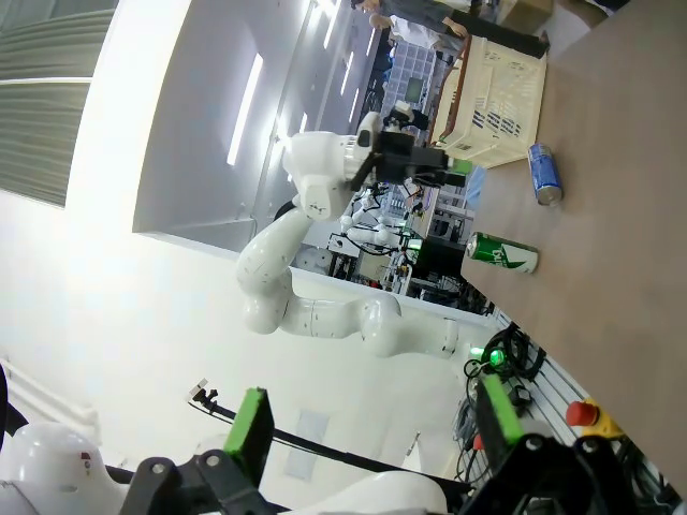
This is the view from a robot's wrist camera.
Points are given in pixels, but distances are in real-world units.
How far is pixel (558, 209) to pixel (104, 226)?
approx. 2.57 m
How far is pixel (13, 342) to pixel (648, 253)?
approx. 3.84 m
How far is pixel (415, 369) to pixel (595, 334)?
approx. 1.43 m
